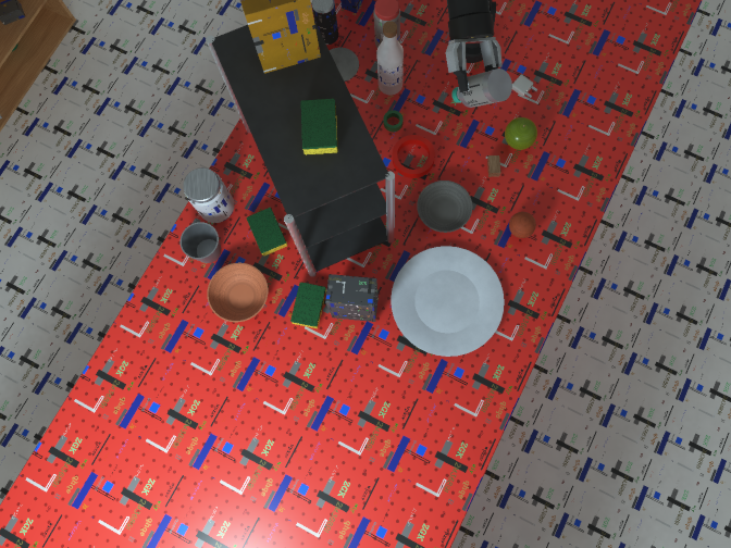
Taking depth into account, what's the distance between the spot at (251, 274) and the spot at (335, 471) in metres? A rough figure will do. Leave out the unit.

0.5

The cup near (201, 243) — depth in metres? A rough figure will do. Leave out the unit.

1.6

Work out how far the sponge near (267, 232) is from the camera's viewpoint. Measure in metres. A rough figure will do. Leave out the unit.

1.6

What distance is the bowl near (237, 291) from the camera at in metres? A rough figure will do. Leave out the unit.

1.6

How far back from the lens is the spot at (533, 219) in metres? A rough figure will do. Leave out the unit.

1.5

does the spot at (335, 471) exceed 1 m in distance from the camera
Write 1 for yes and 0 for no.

1

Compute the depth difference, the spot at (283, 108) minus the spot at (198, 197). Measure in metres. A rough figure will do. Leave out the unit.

-0.2

